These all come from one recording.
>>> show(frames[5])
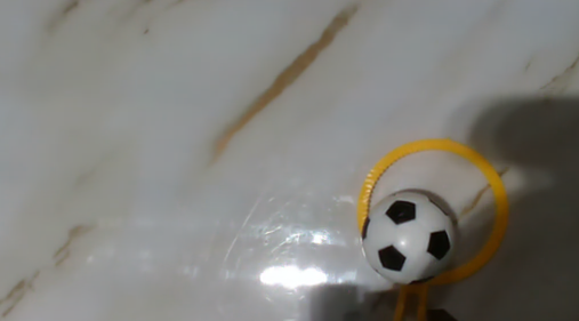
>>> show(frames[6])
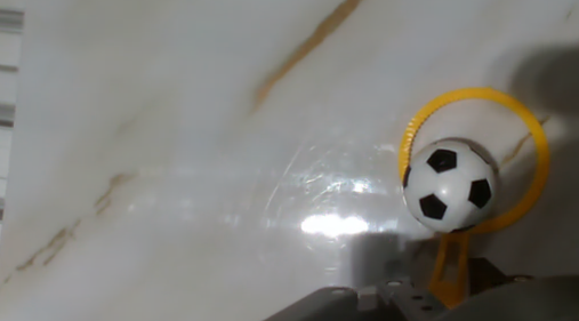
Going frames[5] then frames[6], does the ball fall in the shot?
no
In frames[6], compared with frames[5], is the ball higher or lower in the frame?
higher
